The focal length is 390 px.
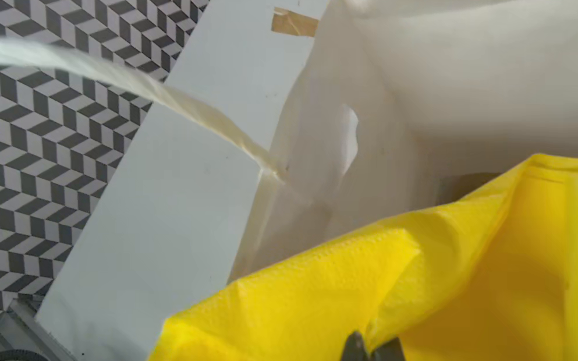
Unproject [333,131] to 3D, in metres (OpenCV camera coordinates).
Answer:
(0.020, -0.019, 0.158)

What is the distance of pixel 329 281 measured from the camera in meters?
0.102

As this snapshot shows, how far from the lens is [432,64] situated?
15.9cm

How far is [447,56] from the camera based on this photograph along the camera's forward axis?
0.494 feet

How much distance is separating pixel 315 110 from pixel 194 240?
401 millimetres

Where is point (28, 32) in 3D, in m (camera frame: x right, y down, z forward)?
(-0.340, -0.189, 0.571)

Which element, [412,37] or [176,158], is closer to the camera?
[412,37]

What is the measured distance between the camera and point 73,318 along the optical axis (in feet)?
1.937

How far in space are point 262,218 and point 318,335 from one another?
0.132ft

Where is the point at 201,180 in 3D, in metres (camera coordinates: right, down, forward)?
(-0.108, -0.002, 0.545)

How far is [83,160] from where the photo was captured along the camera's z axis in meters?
0.668

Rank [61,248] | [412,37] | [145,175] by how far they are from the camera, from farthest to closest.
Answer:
[61,248] > [145,175] > [412,37]

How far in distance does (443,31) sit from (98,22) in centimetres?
62.2

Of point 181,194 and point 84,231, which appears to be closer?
point 181,194

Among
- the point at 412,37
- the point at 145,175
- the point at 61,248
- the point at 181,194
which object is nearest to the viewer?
the point at 412,37

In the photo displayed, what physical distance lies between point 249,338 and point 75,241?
667 mm

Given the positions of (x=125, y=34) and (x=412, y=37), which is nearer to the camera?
(x=412, y=37)

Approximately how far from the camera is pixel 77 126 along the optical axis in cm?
64.5

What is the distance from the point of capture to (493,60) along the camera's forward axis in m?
0.143

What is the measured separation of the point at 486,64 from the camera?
0.485 feet

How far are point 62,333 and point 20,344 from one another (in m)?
0.079

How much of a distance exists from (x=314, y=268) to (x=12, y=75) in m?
0.610

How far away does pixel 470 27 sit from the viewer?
0.130 metres
